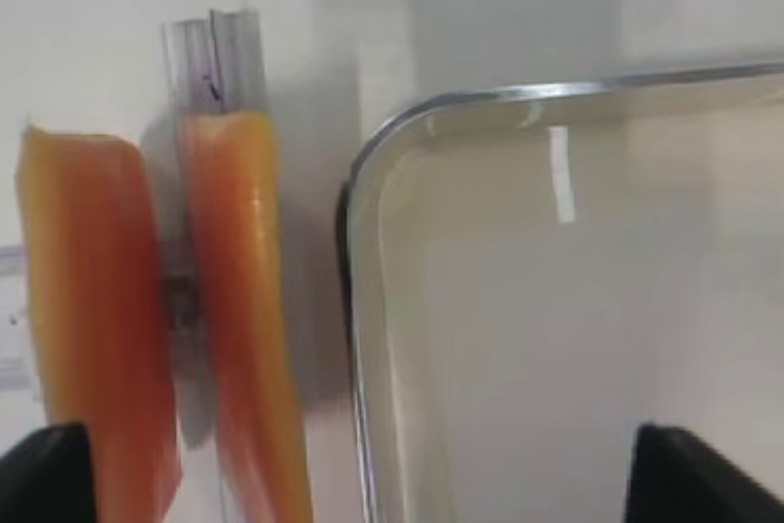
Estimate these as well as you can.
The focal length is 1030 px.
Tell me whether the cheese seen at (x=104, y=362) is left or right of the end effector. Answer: left
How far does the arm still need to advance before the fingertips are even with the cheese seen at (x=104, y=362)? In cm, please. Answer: 4.9
